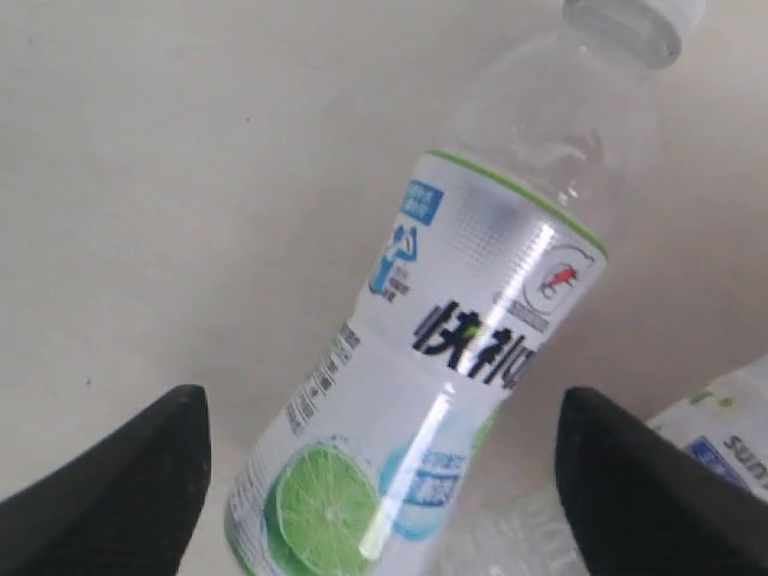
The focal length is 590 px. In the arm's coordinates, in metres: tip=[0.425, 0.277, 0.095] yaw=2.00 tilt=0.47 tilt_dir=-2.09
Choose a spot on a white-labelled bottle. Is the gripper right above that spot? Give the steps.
White-labelled bottle: pixel (733, 433)
Spot straight below the gripper: (438, 382)
Error right in the image ≈ 0.081 m
Error up in the image ≈ -0.010 m
Image right, in the arm's axes = (cos(yaw), sin(yaw)) = (cos(2.00), sin(2.00)) = (-0.416, 0.909)
Image up, in the arm's axes = (-sin(yaw), cos(yaw)) = (-0.909, -0.416)
Move = error right × image right + error up × image up = 0.081 × (-0.416, 0.909) + (-0.010) × (-0.909, -0.416) = (-0.025, 0.078) m
Target = tip + move = (0.425, 0.277) + (-0.025, 0.078) = (0.400, 0.355) m
Distance to move = √((-0.025)² + 0.078²) = 0.082 m
Lined up (within 0.02 m)? 0.082 ≥ 0.02, so no
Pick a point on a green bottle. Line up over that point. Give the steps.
Green bottle: pixel (479, 325)
Spot straight below the gripper: (438, 382)
Error right in the image ≈ 0.012 m
Error up in the image ≈ 0.017 m
Image right, in the arm's axes = (cos(yaw), sin(yaw)) = (cos(2.00), sin(2.00)) = (-0.416, 0.909)
Image up, in the arm's axes = (-sin(yaw), cos(yaw)) = (-0.909, -0.416)
Move = error right × image right + error up × image up = 0.012 × (-0.416, 0.909) + 0.017 × (-0.909, -0.416) = (-0.020, 0.004) m
Target = tip + move = (0.425, 0.277) + (-0.020, 0.004) = (0.405, 0.281) m
Distance to move = √((-0.020)² + 0.004²) = 0.02040 m
Already lined up (within 0.02 m)? 0.02040 ≥ 0.02, so no
